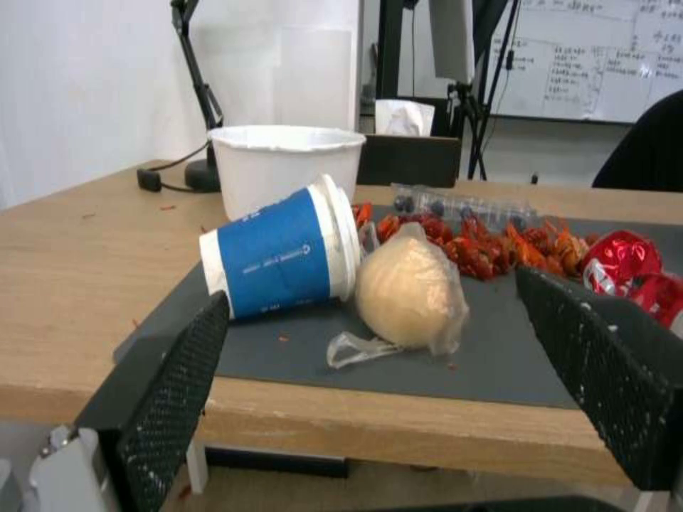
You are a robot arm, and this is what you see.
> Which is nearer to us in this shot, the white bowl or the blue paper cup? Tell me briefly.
That's the blue paper cup.
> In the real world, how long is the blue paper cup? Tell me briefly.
My estimate is 12.6 cm.
